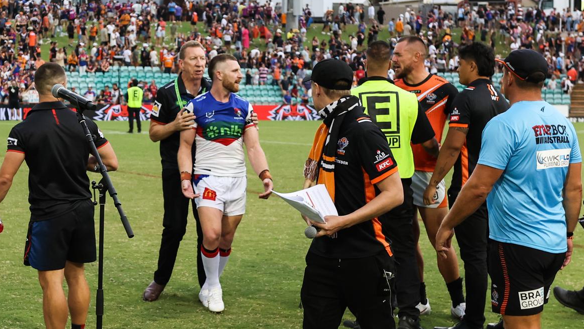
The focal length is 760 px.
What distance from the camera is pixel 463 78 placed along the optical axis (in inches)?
237

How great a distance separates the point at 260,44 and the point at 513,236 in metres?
45.2

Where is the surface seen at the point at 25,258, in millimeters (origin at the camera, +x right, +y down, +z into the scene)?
(-1752, 618, 5011)

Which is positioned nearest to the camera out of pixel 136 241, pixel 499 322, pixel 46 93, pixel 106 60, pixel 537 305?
pixel 537 305

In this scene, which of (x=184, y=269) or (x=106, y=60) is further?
(x=106, y=60)

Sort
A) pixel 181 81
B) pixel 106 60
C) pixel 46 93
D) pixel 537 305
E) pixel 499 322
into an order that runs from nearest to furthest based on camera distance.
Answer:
pixel 537 305 < pixel 46 93 < pixel 499 322 < pixel 181 81 < pixel 106 60

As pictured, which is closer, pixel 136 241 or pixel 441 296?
pixel 441 296

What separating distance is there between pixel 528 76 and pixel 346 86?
101cm

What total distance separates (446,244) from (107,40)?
4158 centimetres

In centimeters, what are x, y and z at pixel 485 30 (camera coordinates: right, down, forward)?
(1303, -902, 5141)

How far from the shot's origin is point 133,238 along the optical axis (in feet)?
31.1

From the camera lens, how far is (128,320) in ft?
20.1

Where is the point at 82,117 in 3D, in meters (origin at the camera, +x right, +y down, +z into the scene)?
(-1.39, -0.31, 5.05)

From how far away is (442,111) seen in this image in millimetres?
6404

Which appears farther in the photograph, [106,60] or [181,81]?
[106,60]

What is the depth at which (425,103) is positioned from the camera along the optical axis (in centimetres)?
641

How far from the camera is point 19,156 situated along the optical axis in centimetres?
491

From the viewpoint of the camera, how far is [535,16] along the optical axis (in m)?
53.7

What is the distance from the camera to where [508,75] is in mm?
4299

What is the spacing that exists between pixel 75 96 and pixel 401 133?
2.44 meters

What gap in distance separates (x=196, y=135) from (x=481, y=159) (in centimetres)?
306

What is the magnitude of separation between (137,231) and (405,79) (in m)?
4.78

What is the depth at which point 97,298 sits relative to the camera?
4.99 metres
